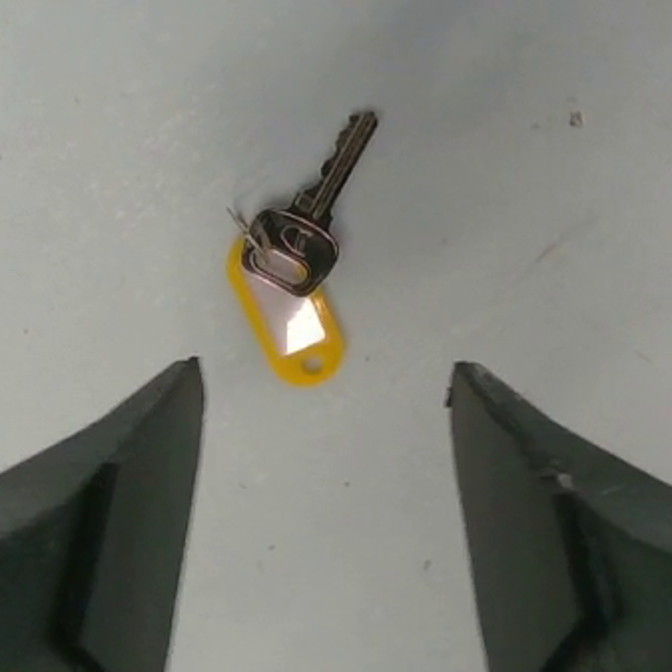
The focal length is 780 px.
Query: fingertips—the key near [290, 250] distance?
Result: 6.9 centimeters
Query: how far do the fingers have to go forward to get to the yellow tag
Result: 4.9 centimeters
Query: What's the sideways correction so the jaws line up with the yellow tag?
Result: 0.8 centimeters to the left
